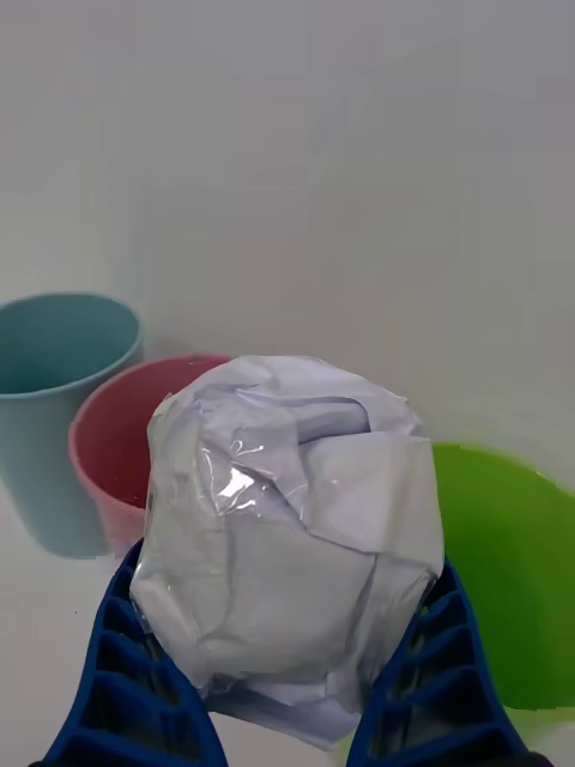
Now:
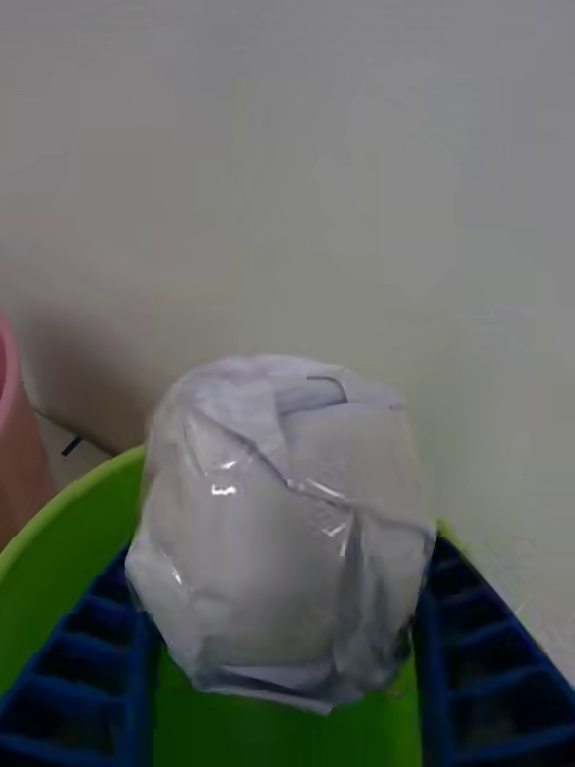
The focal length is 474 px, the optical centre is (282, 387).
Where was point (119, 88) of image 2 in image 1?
[345, 262]
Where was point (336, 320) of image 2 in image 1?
[476, 383]
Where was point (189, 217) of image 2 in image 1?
[381, 327]
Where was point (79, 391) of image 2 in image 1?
hidden
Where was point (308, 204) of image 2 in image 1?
[458, 316]
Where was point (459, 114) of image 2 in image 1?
[545, 266]
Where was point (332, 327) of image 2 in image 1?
[474, 388]
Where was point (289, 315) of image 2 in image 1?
[444, 382]
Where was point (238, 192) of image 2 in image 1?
[414, 312]
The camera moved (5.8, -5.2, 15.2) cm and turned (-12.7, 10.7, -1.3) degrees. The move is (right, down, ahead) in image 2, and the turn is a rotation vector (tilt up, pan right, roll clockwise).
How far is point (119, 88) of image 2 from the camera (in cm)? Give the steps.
Same point in image 1: (345, 262)
Lens distortion: too large to triangulate
Depth: about 20.8 cm
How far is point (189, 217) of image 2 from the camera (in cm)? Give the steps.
Same point in image 1: (381, 327)
Lens distortion: small
Without the rotation = (381, 327) rotated by (12.7, -10.7, 1.3) degrees = (296, 219)
Disparity in x = 296 - 189 = 107 px
Pixels from centre = 296 - 282 = 14 px
Depth = (focal length * move right - pixels from centre * move ahead) / disparity = (474 * 5.8 - 14 * 15.2) / 107 = (2749.2 - 212.8) / 107 = 2536.4 / 107 = 23.7 cm
